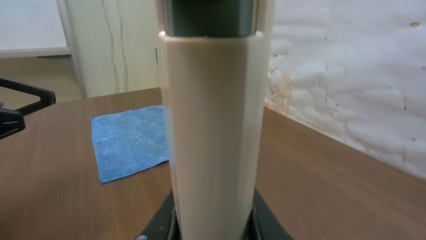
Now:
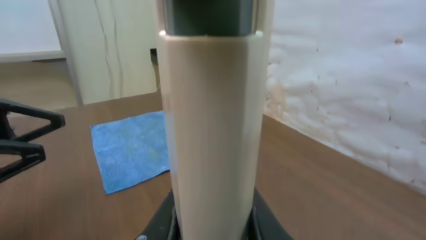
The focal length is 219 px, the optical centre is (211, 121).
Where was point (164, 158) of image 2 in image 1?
[163, 149]
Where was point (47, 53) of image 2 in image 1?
[53, 49]
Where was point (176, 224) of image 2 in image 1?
on the gripper
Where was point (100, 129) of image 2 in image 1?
[101, 120]
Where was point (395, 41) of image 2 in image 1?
[411, 24]
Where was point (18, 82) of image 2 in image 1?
[24, 77]
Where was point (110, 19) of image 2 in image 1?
[116, 16]
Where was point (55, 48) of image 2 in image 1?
[61, 45]
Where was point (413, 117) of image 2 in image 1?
out of view
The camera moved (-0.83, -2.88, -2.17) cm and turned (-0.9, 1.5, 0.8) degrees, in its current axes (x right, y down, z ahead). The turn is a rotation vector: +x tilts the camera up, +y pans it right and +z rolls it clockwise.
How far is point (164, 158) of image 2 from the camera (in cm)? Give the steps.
Match in image 1: (163, 149)
Lens distortion: small
With the camera's turn undone = (163, 149) rotated by (0.9, -1.5, -0.8) degrees = (157, 146)
Parallax in y = 146 - 158 = -12 px
Pixels from centre = 146 - 121 = 25 px
Depth = (focal length × move down - pixels from centre × move ahead) / parallax = (219 × (-2.88) - 25 × (-2.17)) / (-12) = (-630.72 - (-54.25)) / (-12) = -576.47 / (-12) = 48.0 cm
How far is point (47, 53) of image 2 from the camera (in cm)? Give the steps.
Match in image 1: (53, 49)
Lens distortion: small
With the camera's turn undone = (53, 49) rotated by (0.9, -1.5, -0.8) degrees = (42, 46)
Parallax in y = 46 - 53 = -7 px, too small to triangulate
Estimated depth ≈ 114.5 cm
